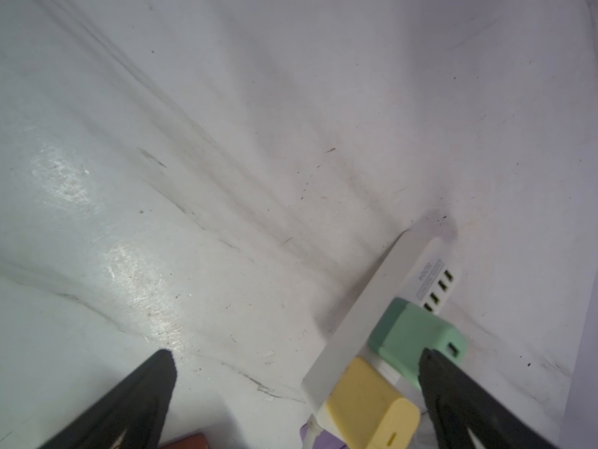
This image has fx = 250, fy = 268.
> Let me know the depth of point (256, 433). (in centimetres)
Approximately 26.5 centimetres
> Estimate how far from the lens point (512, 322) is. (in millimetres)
Approximately 313 millimetres
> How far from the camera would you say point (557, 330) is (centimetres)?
Approximately 34.6 centimetres
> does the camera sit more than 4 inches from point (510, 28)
Yes
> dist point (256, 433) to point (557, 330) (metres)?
Approximately 0.416 metres
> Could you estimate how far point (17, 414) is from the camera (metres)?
Approximately 0.193 metres
